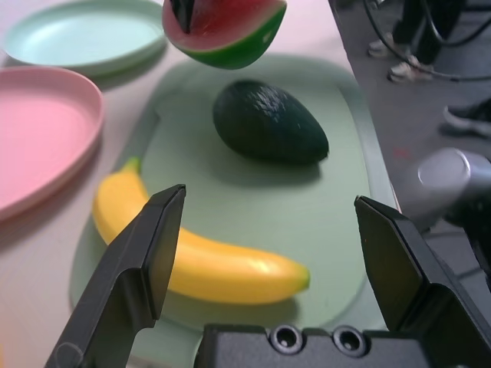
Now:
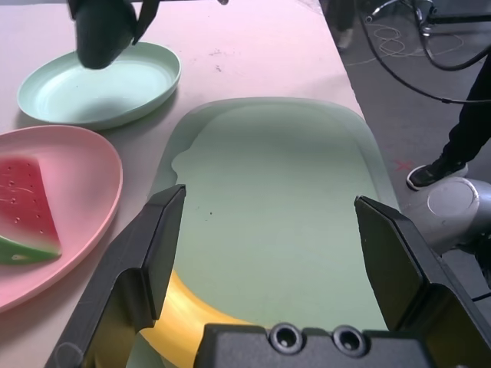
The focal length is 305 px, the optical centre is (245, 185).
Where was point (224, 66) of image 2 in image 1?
hidden
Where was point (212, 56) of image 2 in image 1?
hidden
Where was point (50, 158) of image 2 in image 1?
[33, 99]
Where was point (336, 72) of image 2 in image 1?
[330, 34]
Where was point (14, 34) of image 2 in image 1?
out of view
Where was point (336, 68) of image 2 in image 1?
[330, 30]
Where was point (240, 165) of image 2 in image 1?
hidden
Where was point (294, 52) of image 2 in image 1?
[291, 13]
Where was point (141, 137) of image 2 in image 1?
[128, 85]
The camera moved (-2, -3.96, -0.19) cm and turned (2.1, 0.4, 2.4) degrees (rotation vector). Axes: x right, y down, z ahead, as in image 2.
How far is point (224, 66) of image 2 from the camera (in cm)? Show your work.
Same point in image 1: hidden, so can't triangulate
Depth ≈ 44.1 cm
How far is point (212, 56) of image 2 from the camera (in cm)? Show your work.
Same point in image 1: hidden, so can't triangulate
Depth ≈ 46.1 cm
